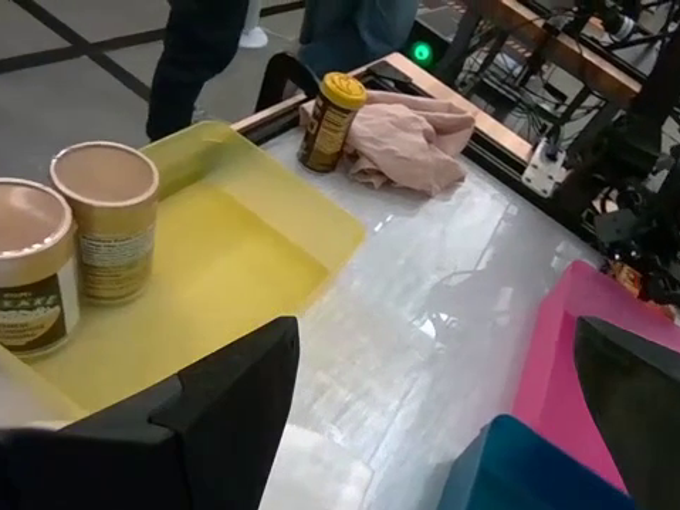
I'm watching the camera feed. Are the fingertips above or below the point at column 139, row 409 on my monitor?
The fingertips appear above the point at column 139, row 409 in the camera image.

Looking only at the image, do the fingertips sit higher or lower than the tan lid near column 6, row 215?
In the image, the fingertips appear lower than the tan lid near column 6, row 215.

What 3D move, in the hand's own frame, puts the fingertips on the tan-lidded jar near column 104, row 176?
You'd move 19.7 centimetres to the left, 0.6 centimetres up and 19.1 centimetres forward.

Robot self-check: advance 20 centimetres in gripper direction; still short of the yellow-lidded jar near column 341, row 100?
Yep

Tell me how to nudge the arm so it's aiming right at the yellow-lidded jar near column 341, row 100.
7.2 centimetres to the left and 4.8 centimetres up, roughly.

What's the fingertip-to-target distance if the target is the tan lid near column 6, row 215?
26.3 centimetres, roughly.

